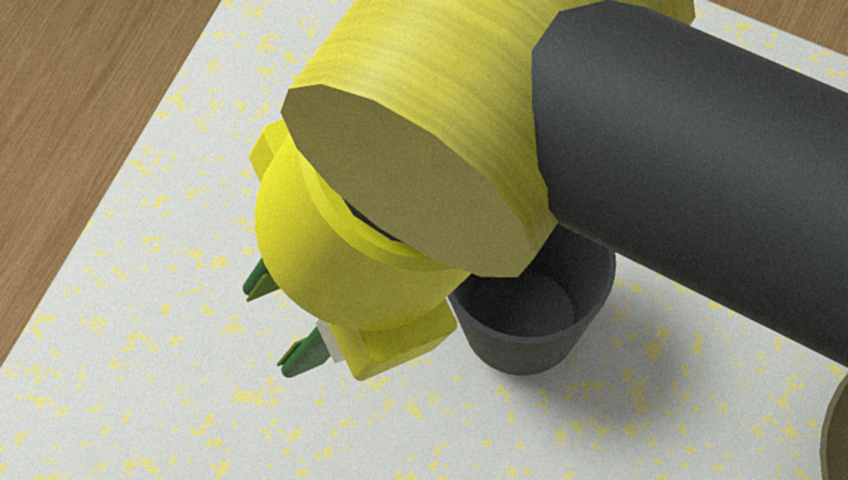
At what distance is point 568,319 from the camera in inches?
39.84

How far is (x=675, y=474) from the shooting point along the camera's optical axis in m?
0.98

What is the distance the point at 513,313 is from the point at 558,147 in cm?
51.6

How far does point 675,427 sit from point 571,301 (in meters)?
0.08

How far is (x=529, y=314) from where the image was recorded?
3.324 feet

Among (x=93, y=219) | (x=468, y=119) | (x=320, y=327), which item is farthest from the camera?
(x=93, y=219)

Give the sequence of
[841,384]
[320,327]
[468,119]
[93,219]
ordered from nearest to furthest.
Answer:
[468,119], [320,327], [841,384], [93,219]

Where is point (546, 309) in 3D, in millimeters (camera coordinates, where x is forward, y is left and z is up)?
(1014, -62, -35)

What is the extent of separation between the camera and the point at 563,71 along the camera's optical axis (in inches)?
19.69

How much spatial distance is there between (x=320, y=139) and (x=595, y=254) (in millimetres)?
446

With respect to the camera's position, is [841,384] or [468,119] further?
[841,384]

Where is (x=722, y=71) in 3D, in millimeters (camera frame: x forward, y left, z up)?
(491, -73, 41)

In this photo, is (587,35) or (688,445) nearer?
(587,35)

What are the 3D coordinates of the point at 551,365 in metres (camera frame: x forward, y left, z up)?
(0.996, -0.063, -0.062)

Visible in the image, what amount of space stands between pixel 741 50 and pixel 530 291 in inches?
20.39

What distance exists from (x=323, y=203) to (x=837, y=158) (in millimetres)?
179

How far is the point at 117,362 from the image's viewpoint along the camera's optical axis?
1009mm

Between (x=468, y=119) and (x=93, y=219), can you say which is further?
(x=93, y=219)

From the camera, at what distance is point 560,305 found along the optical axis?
1.01 metres

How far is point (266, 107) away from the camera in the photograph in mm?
1067

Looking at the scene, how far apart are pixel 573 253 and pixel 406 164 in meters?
0.48

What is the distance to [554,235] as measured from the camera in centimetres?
99.0

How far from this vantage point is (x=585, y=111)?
1.627 feet
